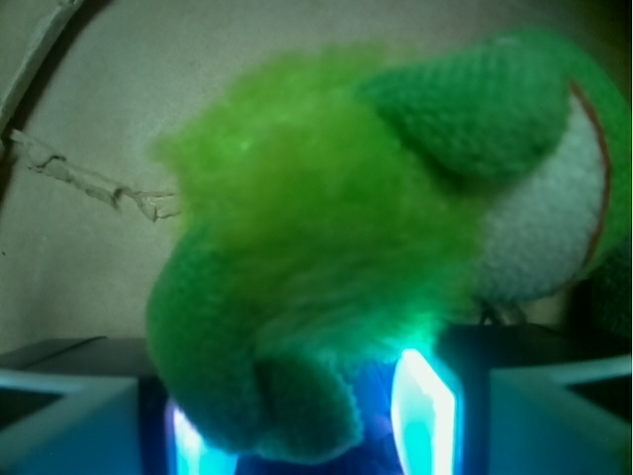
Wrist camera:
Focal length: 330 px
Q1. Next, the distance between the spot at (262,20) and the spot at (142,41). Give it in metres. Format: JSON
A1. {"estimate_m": 0.027}

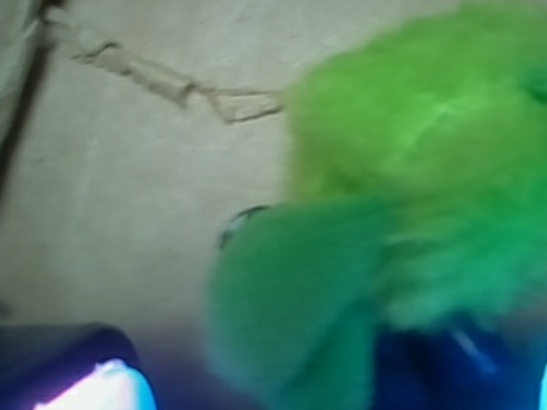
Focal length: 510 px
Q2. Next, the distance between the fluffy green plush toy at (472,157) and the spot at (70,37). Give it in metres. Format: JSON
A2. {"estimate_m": 0.073}

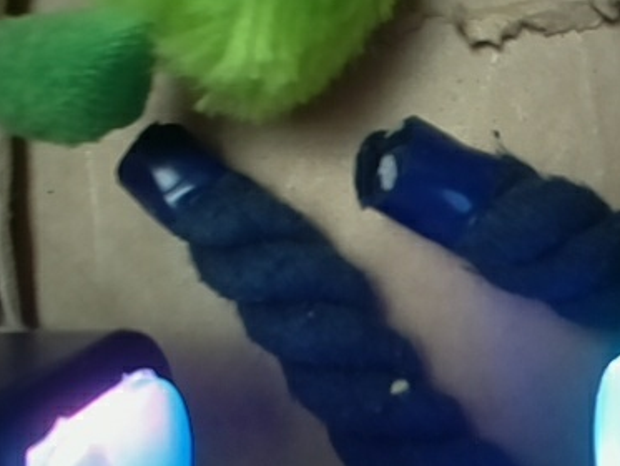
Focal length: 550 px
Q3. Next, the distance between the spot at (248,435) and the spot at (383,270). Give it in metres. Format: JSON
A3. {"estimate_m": 0.035}

